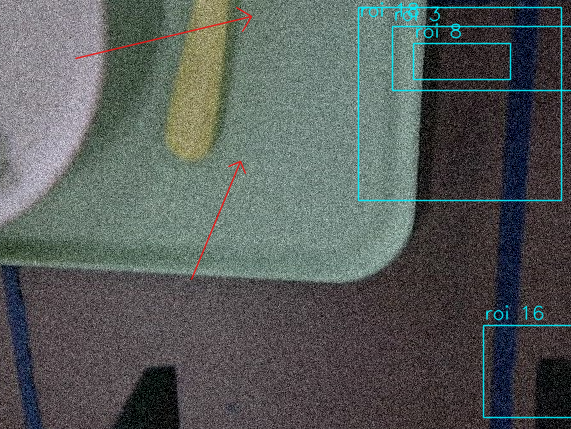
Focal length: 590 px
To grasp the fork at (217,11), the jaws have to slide left.
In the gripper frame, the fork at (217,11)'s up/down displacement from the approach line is 11 cm up.
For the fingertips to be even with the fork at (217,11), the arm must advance 10 cm.
